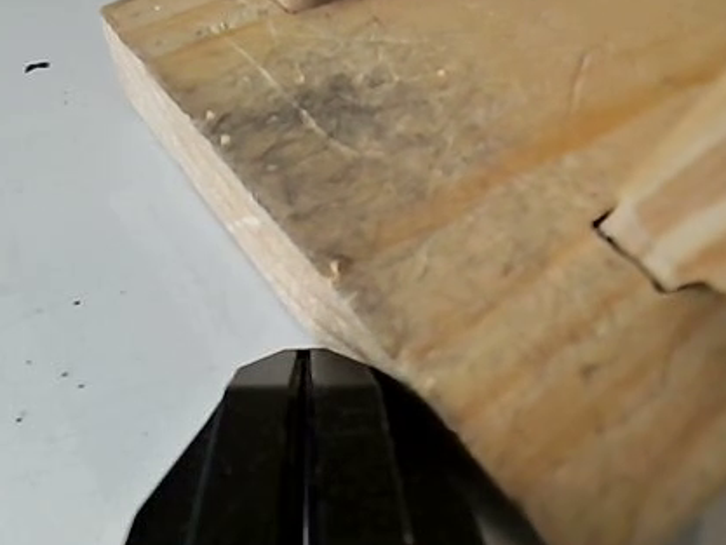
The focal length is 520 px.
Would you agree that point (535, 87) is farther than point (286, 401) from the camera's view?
Yes

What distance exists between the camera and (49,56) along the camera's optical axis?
17.0cm

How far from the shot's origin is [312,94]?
0.380ft

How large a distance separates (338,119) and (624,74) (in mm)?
57

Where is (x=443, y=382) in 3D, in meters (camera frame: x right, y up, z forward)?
(0.011, -0.016, 0.076)

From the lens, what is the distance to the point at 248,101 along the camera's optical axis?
0.115 metres

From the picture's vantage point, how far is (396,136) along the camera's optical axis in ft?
0.351

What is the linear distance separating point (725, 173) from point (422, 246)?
0.138 feet

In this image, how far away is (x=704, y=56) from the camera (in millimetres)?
124

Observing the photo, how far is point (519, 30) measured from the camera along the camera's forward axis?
127 millimetres

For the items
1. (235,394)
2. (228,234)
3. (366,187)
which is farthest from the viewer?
(228,234)

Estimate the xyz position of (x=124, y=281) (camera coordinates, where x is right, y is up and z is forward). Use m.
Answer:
(-0.056, -0.002, 0.119)

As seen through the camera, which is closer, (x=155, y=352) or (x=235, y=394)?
(x=235, y=394)

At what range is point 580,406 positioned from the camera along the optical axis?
0.252ft

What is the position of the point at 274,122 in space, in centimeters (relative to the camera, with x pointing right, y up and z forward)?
(-1.8, 3.0, 11.0)

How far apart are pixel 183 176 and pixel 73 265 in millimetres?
37

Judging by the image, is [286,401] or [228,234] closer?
[286,401]

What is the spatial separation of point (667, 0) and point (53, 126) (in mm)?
162

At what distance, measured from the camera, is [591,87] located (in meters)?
0.114

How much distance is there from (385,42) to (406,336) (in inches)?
2.97

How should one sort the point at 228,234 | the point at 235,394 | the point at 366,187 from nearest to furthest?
the point at 235,394 → the point at 366,187 → the point at 228,234

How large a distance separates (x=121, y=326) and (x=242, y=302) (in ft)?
0.090

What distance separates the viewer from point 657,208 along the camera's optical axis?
0.277 ft
